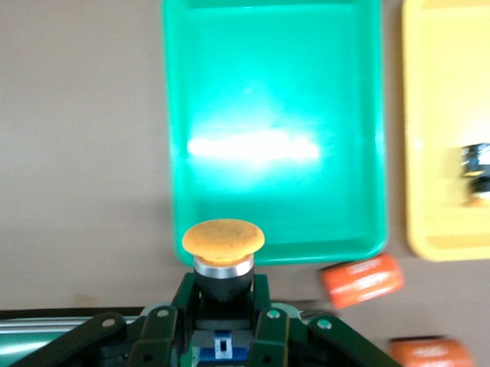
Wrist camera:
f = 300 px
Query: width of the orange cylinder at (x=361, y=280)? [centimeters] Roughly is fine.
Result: 4 cm
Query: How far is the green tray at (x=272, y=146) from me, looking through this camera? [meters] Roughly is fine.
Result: 0.37 m
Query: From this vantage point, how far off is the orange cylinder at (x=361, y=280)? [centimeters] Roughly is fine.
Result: 34 cm
